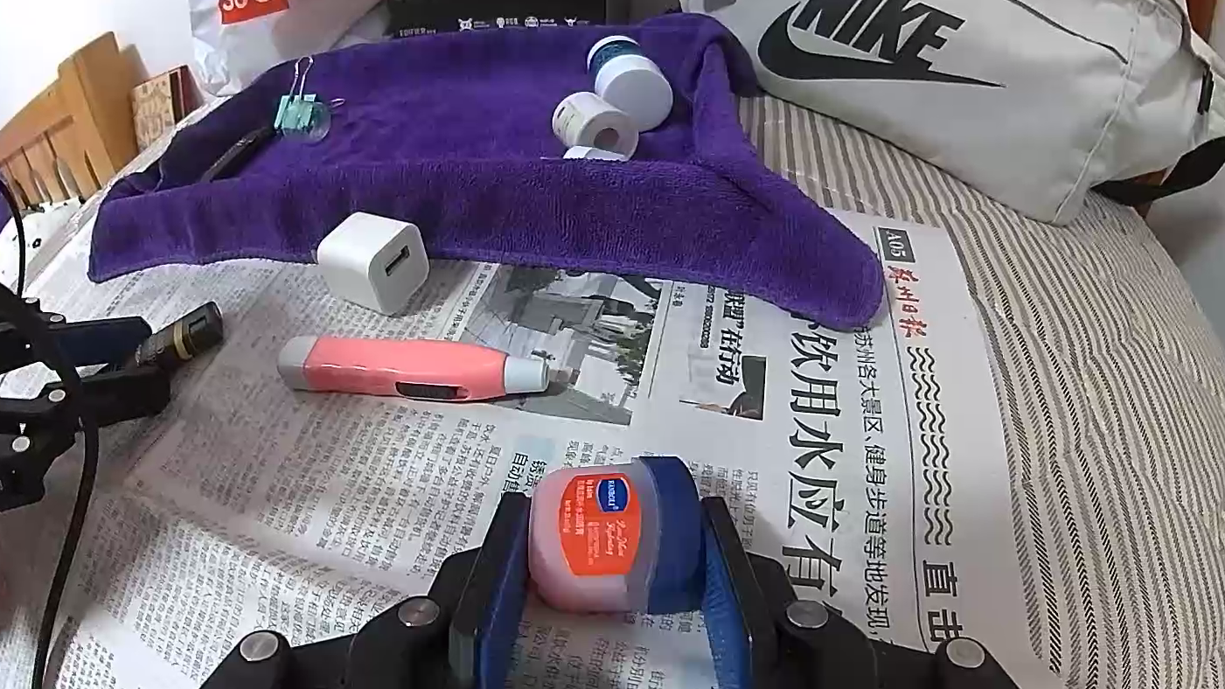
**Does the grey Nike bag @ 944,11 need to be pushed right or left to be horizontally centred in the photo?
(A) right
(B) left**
B

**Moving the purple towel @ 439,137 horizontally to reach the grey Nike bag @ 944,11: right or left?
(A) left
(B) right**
B

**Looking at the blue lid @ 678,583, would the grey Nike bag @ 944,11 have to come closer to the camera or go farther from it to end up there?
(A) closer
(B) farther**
A

